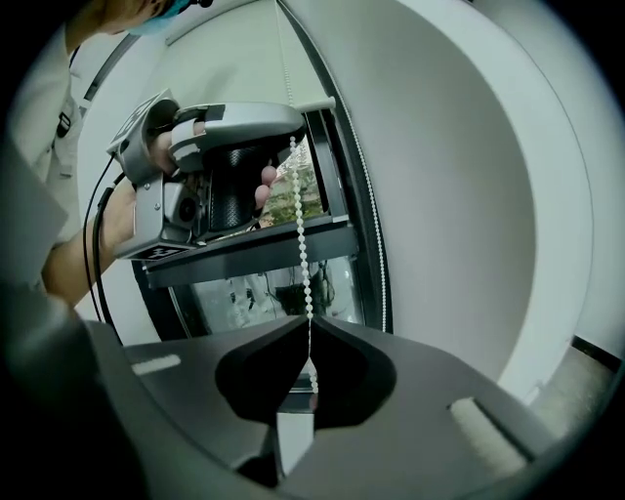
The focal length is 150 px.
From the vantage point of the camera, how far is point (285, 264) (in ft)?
1.040

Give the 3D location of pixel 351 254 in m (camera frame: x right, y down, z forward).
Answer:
(0.080, 0.013, 0.307)

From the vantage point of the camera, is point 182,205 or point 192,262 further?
point 192,262

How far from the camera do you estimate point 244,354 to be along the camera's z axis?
2.15 inches

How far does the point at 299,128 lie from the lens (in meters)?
0.103

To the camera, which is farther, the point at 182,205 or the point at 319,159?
the point at 319,159

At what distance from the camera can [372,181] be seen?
235mm

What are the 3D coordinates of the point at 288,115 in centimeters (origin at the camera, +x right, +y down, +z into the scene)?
(-2.0, -10.6, 9.4)

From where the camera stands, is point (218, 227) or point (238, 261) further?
point (238, 261)

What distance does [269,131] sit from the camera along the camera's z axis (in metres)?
0.095

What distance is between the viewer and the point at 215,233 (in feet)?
0.422

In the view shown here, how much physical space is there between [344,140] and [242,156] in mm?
208

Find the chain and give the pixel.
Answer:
(300, 224)

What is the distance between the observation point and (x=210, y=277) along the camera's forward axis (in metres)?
0.336

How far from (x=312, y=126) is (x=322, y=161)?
9.4 centimetres

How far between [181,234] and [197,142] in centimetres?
7.4

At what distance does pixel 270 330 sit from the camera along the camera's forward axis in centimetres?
8.0

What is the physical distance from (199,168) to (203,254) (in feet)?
0.978
